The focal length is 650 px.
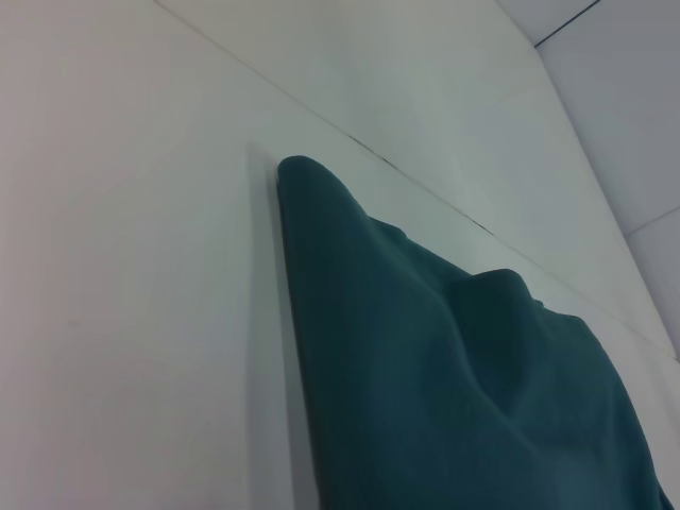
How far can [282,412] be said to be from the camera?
0.228m

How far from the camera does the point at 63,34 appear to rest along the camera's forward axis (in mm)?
239

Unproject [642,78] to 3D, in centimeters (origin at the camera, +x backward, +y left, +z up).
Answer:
(-96.2, -45.4, 26.8)

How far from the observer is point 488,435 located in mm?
257

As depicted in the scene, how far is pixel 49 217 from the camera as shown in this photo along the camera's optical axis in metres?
0.195

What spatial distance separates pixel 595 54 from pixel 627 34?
0.052 m

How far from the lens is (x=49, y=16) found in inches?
9.38

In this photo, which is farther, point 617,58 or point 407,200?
point 617,58

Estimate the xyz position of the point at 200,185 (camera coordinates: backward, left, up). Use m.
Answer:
(-0.256, 0.052, 0.029)

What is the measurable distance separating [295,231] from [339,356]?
61 mm

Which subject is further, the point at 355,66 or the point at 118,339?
the point at 355,66

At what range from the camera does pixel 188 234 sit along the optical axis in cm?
23.7

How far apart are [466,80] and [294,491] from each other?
536mm

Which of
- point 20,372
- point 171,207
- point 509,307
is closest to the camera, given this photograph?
point 20,372

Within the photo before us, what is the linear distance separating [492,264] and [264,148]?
0.220 meters

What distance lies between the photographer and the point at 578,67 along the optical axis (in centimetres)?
104.0

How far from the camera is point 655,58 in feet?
3.139

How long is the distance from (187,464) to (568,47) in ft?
3.457

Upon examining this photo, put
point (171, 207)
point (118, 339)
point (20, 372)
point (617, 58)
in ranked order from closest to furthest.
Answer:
1. point (20, 372)
2. point (118, 339)
3. point (171, 207)
4. point (617, 58)

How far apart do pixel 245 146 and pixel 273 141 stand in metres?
0.024

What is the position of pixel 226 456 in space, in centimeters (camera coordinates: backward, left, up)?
(-20.0, 3.3, -6.1)

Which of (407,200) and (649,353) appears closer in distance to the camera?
(407,200)

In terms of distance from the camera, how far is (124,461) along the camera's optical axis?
175mm
